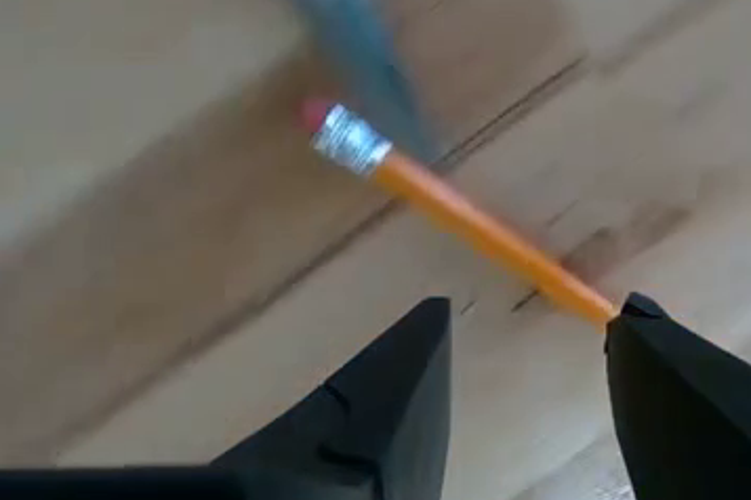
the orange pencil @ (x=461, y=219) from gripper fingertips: 5 cm
